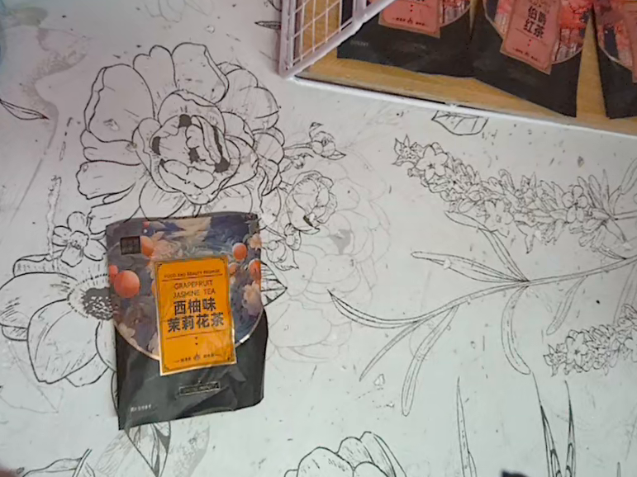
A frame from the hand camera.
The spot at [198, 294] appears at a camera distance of 266 millimetres.
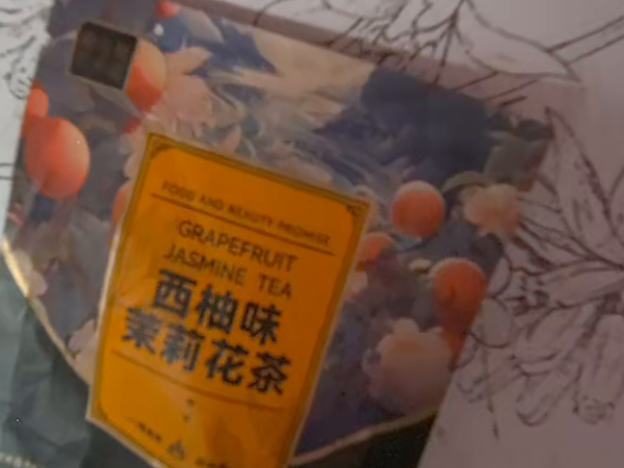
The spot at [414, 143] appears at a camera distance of 105 millimetres.
